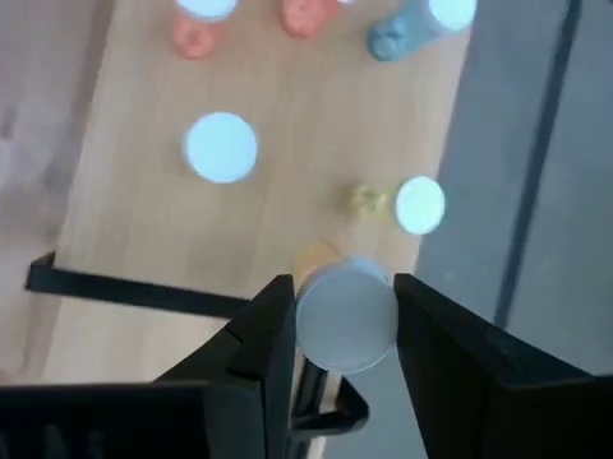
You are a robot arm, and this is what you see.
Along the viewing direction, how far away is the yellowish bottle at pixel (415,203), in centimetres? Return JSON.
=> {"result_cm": 18.7}
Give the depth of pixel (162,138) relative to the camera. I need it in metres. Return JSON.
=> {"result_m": 0.206}
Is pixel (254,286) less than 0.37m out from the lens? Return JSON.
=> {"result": true}
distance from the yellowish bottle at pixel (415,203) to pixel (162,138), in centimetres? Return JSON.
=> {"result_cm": 12.6}
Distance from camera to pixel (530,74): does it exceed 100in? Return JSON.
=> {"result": false}
